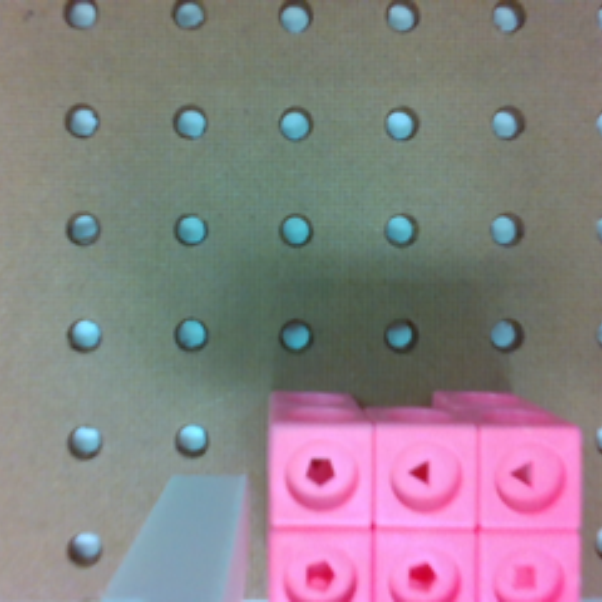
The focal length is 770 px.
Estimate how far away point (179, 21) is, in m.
0.180
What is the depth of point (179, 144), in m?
0.178
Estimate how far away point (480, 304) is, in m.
0.181
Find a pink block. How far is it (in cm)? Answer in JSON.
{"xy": [425, 450], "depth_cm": 14.2}
